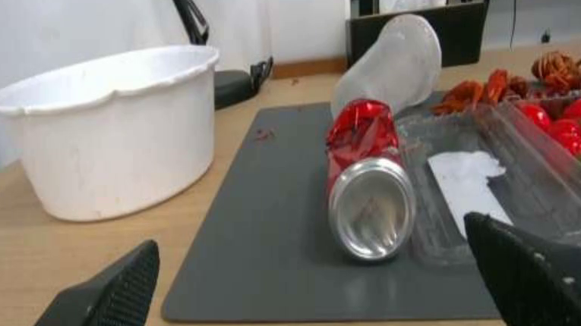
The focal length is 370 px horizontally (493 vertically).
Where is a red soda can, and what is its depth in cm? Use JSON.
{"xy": [369, 183], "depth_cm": 23.2}
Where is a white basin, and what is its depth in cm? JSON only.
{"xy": [108, 126], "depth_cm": 31.2}
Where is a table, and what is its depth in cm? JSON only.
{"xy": [5, 264], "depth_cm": 31.7}
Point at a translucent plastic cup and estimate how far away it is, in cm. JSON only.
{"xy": [393, 62], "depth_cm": 44.1}
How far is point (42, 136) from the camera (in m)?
0.311
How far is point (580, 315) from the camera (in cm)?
7.2
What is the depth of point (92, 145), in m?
0.316
